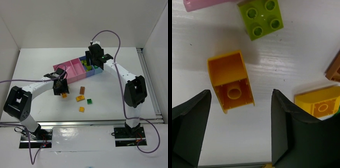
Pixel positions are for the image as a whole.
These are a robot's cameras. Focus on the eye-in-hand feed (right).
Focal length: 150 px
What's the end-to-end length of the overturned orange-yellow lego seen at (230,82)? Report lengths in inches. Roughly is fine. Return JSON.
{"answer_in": 2}
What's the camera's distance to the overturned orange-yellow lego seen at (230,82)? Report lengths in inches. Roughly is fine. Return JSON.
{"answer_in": 5}
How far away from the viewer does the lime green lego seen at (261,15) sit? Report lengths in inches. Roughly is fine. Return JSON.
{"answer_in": 5}
